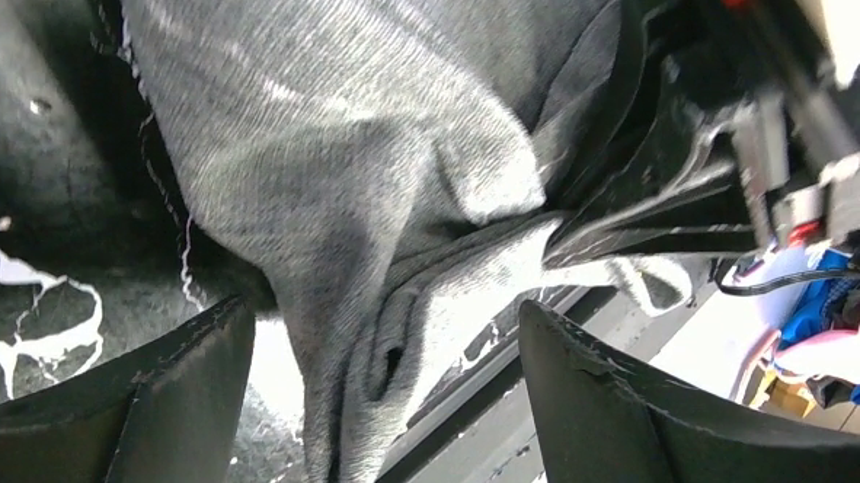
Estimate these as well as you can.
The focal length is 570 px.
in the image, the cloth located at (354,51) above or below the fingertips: Above.
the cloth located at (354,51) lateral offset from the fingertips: 0.008 meters to the left.
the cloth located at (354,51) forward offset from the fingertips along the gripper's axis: 0.029 meters.
